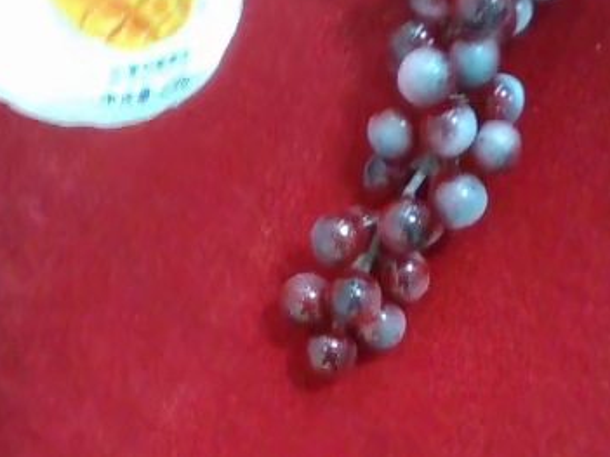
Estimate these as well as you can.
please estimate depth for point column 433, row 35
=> About 0.342 meters from the camera.
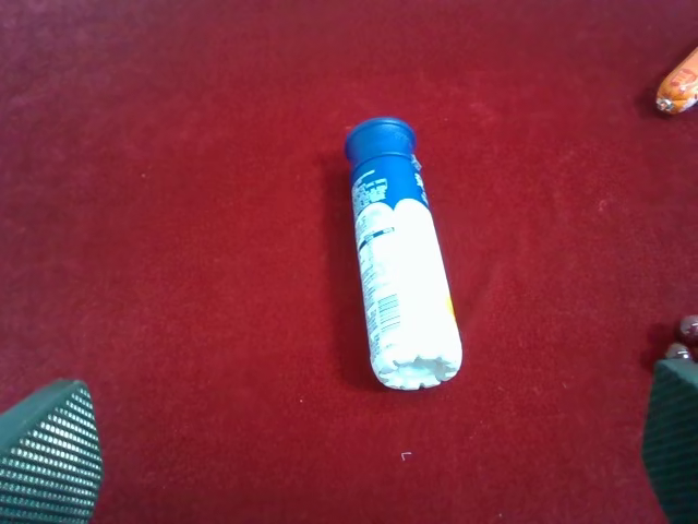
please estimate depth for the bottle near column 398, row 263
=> About 0.373 meters from the camera.
